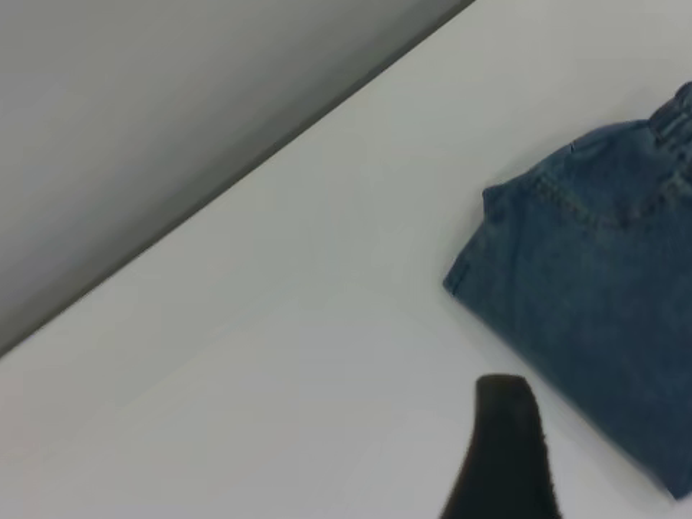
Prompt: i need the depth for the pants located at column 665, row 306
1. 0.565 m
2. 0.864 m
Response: 1. 0.565 m

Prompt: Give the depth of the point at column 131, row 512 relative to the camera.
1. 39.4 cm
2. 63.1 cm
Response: 2. 63.1 cm

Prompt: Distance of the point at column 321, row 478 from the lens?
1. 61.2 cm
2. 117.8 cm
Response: 1. 61.2 cm

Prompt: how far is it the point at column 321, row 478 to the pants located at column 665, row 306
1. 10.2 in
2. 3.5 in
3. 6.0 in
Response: 1. 10.2 in

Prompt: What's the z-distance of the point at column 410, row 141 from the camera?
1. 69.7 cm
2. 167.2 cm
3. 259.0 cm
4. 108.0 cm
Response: 1. 69.7 cm

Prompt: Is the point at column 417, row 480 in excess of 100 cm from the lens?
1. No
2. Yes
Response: 1. No

